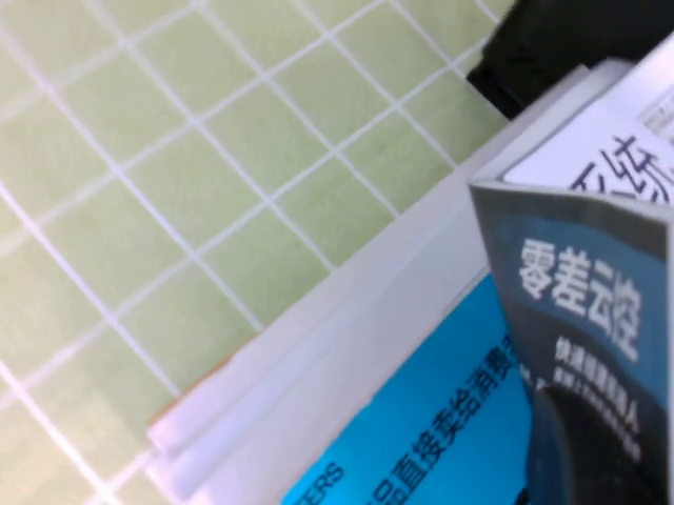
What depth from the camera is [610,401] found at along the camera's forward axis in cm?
9.8

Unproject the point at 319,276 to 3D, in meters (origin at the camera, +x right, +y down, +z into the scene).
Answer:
(-0.004, 0.007, 0.273)

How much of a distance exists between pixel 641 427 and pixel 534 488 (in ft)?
0.100

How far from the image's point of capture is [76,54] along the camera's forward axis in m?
0.295

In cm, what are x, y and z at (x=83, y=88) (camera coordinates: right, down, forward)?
(-11.0, -7.7, 28.9)

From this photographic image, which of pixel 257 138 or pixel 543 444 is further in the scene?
pixel 257 138

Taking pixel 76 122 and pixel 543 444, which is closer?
pixel 543 444

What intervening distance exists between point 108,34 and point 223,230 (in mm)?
113

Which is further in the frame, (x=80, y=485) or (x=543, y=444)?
(x=80, y=485)

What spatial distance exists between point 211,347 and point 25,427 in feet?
0.240

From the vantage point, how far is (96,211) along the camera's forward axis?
0.888ft

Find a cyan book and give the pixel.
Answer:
(422, 420)

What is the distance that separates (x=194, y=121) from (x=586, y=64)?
0.566 ft

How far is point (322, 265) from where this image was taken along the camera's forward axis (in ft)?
0.902

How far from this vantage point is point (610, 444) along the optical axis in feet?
0.298

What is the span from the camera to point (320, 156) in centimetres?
29.3

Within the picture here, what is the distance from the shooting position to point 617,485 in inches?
3.15

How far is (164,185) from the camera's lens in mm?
279
